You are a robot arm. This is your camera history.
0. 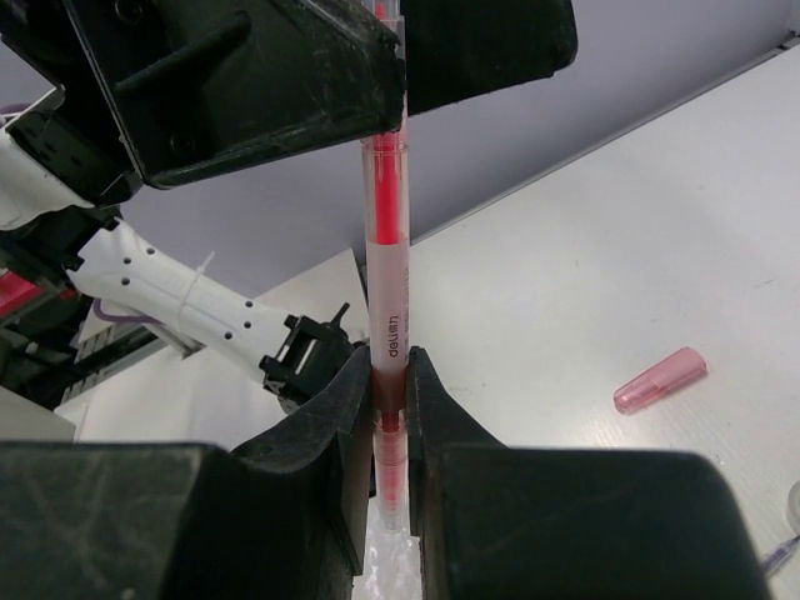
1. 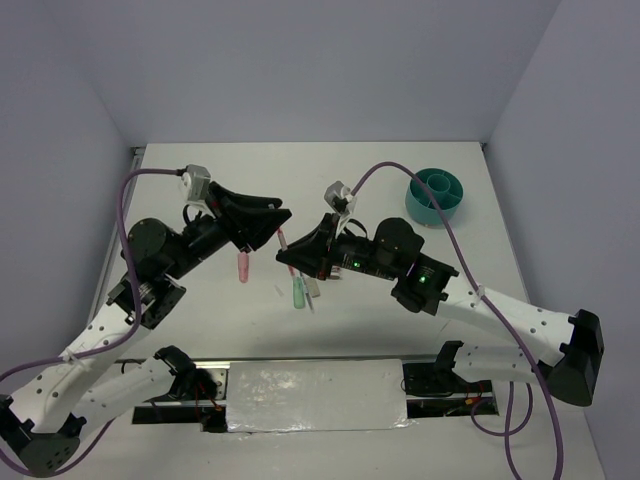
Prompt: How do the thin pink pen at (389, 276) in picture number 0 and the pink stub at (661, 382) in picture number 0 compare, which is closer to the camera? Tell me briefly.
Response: I'd say the thin pink pen.

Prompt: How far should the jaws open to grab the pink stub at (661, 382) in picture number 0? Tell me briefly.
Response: Something like 0.026 m.

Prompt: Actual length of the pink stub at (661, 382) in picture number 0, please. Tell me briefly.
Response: Looks like 0.085 m.

